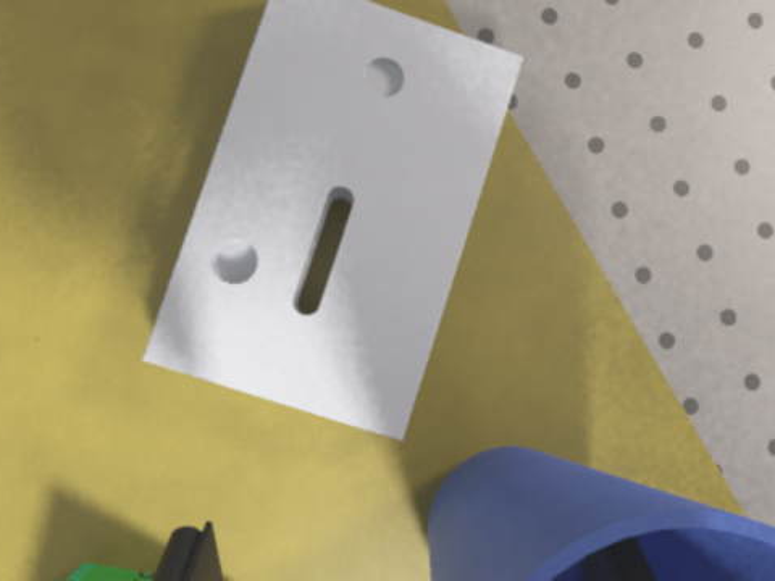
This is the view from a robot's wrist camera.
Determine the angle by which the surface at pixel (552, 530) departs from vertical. about 7 deg
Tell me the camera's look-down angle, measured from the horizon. about 85 deg
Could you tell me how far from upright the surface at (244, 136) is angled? about 90 deg
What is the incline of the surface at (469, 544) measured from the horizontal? about 83 deg
